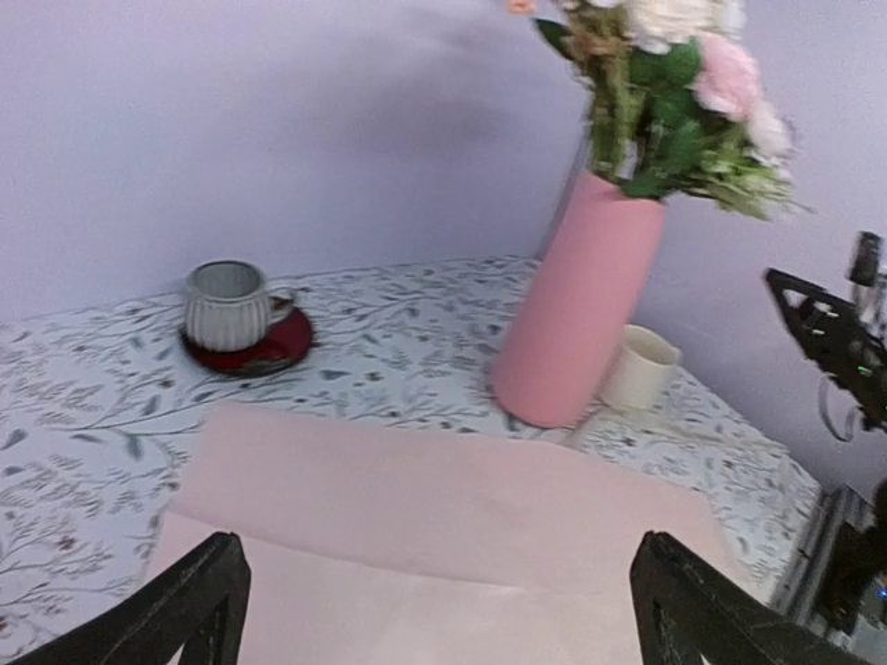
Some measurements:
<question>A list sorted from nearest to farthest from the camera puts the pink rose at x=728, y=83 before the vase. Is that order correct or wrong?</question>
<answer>Correct</answer>
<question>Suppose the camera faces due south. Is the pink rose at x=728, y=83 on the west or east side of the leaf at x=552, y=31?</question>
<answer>West</answer>
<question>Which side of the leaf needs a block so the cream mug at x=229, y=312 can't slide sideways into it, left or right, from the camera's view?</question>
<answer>Left</answer>
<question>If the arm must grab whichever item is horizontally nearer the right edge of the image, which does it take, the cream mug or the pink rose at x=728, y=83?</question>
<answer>The pink rose</answer>
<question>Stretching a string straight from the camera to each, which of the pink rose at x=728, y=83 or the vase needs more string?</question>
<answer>The vase</answer>
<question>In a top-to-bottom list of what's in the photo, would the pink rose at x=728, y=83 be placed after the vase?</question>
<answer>No</answer>
